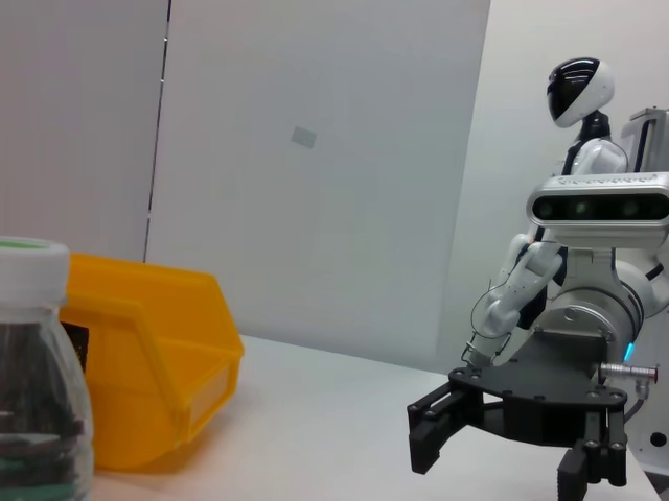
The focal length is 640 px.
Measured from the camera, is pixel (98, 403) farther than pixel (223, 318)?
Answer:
no
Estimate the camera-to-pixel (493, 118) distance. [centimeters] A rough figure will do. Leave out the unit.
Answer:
262
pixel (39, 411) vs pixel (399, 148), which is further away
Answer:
pixel (399, 148)
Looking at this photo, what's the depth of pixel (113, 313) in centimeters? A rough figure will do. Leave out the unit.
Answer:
41
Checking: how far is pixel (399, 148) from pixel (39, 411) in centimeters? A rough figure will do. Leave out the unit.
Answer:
65
